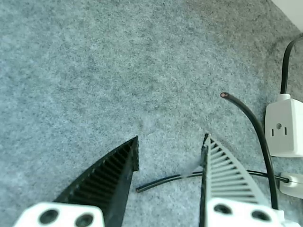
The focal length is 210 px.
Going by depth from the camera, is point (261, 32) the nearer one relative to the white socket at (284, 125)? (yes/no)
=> no
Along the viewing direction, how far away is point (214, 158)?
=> approx. 116 mm
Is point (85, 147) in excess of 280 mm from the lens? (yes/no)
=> no
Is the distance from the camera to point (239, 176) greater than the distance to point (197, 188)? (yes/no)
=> no
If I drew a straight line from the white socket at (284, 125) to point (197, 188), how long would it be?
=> approx. 93 mm
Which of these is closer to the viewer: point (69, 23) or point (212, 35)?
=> point (69, 23)
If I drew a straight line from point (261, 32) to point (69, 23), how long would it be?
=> approx. 192 mm
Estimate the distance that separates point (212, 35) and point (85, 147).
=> approx. 152 mm
